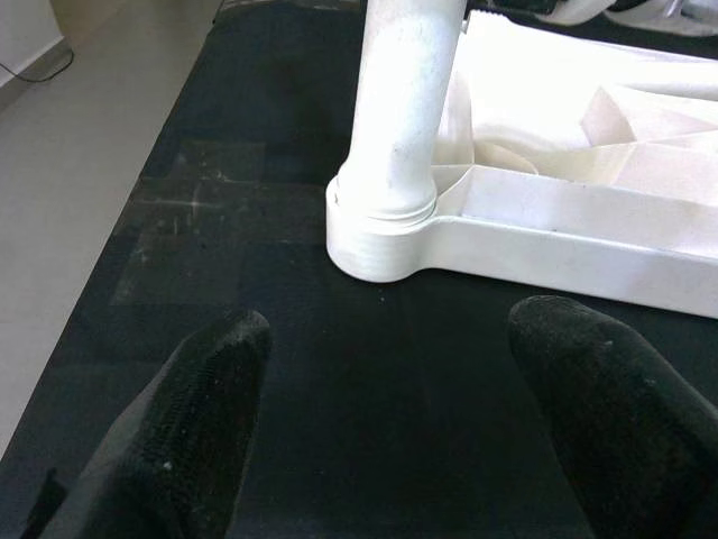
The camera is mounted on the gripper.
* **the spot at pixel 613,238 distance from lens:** 25.9 cm
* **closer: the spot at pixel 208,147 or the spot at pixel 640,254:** The spot at pixel 640,254
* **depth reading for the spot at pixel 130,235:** 26.5 cm
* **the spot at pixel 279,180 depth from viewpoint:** 31.3 cm
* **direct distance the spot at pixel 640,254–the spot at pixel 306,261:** 18.2 cm
